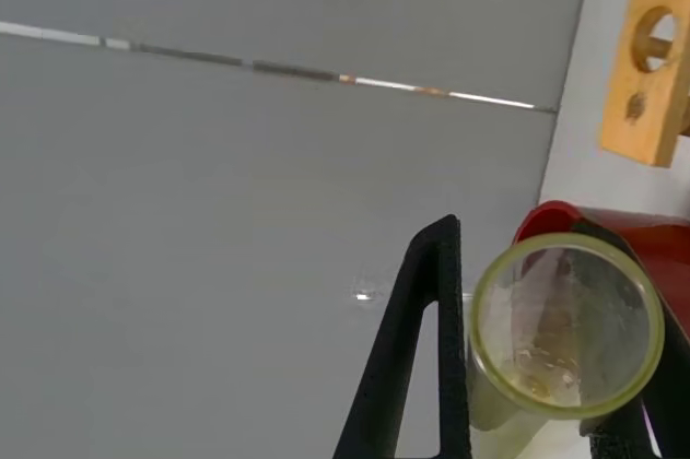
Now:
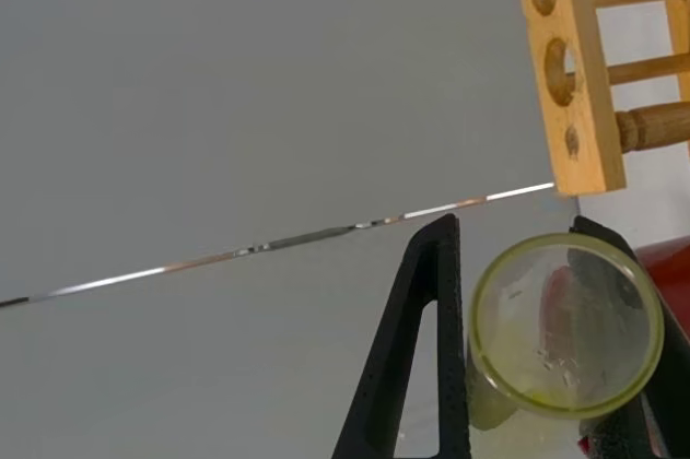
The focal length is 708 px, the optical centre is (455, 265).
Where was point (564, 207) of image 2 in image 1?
[535, 126]
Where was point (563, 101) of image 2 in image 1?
[642, 65]
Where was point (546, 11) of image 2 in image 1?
out of view
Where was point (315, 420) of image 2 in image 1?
[243, 248]
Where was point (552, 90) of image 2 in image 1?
[635, 50]
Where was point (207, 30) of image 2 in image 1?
out of view
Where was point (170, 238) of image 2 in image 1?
[157, 18]
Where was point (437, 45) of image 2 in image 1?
out of view
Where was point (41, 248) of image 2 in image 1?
out of view
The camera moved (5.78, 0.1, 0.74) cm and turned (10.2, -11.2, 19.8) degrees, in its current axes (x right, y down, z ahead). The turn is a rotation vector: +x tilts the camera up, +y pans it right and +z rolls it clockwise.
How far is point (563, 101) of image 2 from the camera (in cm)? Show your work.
Same point in image 1: (642, 65)
Lens distortion: small
Without the rotation = (642, 65) rotated by (-10.2, 11.2, -19.8) degrees = (724, 110)
Disparity in x = 724 - 563 = 161 px
Pixels from centre = 724 - 455 = 269 px
Depth = (focal length * move right - pixels from centre * move ahead) / disparity = (708 * 5.78 - 269 * 0.74) / 161 = (4092.24 - 199.06) / 161 = 3893.18 / 161 = 24.2 cm
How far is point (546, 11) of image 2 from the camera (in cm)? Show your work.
Same point in image 1: out of view, so can't triangulate
Estimated depth: about 23.8 cm
